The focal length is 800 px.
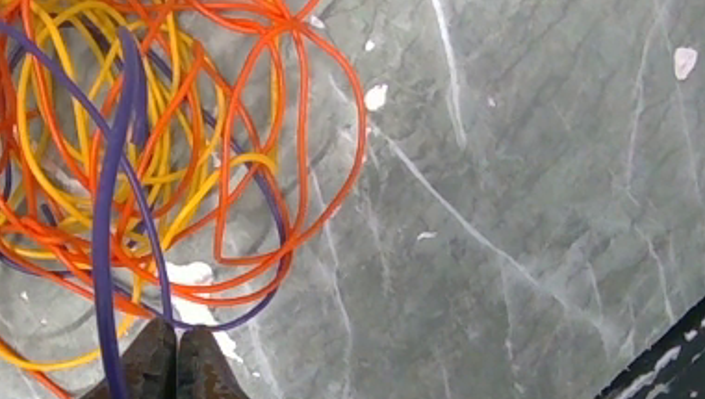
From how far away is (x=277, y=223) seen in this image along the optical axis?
237 millimetres

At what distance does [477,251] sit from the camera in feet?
0.875

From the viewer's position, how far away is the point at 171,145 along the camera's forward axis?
0.223m

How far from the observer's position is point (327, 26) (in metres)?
0.238

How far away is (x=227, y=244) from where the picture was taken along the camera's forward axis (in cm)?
23.6

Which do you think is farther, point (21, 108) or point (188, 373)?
point (21, 108)

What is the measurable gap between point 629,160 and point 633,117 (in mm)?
14

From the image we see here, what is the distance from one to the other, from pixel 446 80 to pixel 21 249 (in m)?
0.136

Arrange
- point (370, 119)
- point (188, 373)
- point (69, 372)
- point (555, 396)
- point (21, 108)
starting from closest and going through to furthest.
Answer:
1. point (188, 373)
2. point (21, 108)
3. point (69, 372)
4. point (370, 119)
5. point (555, 396)

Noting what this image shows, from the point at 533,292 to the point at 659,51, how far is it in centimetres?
8.7

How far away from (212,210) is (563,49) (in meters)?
0.121

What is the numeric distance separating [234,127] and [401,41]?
0.185ft

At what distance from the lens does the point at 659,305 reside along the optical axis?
0.968 feet

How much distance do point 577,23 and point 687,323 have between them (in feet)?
0.376

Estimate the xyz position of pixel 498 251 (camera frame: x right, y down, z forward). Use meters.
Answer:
(0.045, 0.017, 0.269)

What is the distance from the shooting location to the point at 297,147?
0.786 ft

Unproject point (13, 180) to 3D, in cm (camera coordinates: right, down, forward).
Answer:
(-9.3, -0.5, 20.8)

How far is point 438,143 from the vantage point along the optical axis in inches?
10.08

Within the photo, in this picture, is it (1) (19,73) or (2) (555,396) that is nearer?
(1) (19,73)

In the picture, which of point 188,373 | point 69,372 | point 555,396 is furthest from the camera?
point 555,396

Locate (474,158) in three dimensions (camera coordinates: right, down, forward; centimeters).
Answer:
(3.6, -1.2, 26.1)

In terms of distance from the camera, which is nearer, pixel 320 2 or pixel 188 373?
pixel 188 373

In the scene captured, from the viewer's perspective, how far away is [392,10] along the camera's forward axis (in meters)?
0.244
